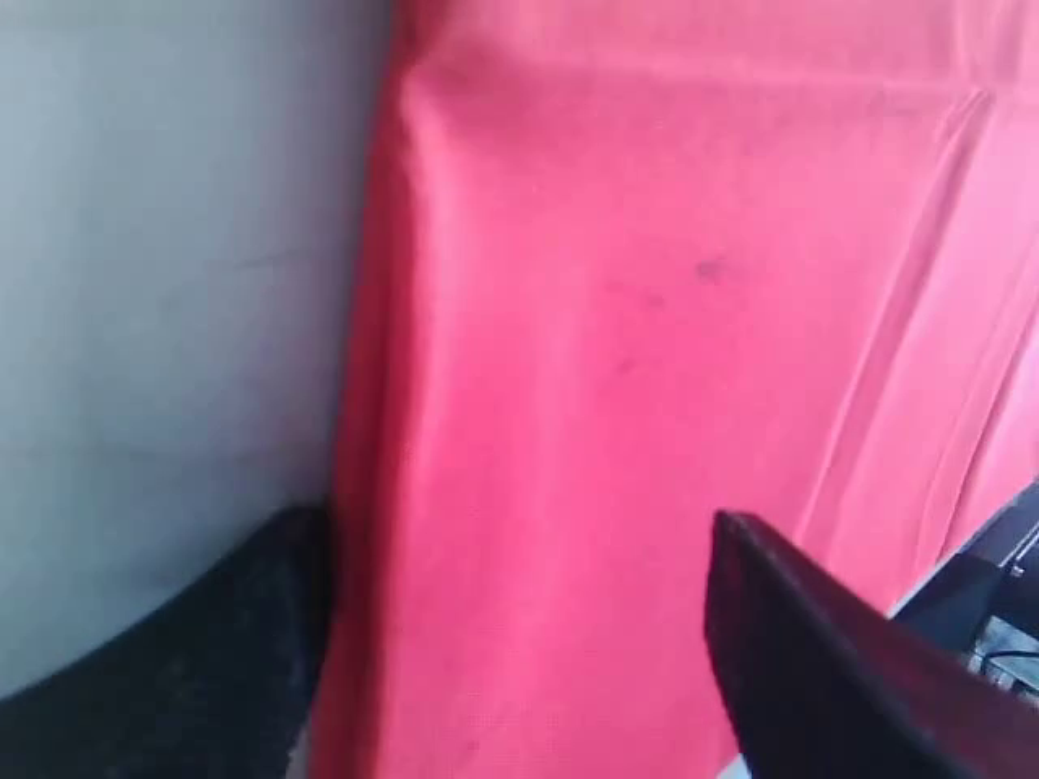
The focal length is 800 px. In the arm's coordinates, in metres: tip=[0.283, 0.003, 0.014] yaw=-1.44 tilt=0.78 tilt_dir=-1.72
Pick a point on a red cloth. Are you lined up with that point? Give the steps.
Red cloth: pixel (702, 258)
Where the gripper would land if lowered vertically: (437, 495)
Error right in the image ≈ 0.077 m
Error up in the image ≈ 0.018 m
Image right, in the arm's axes = (cos(yaw), sin(yaw)) = (cos(-1.44), sin(-1.44)) = (0.130, -0.991)
Image up, in the arm's axes = (-sin(yaw), cos(yaw)) = (0.991, 0.130)
Move = error right * image right + error up * image up = 0.077 * (0.130, -0.991) + 0.018 * (0.991, 0.130) = (0.028, -0.074) m
Target = tip + move = (0.283, 0.003) + (0.028, -0.074) = (0.311, -0.071) m
Distance to move = sqrt(0.028^2 + (-0.074)^2) = 0.079 m
Lined up (within 0.02 m)? 0.079 >= 0.02, so no
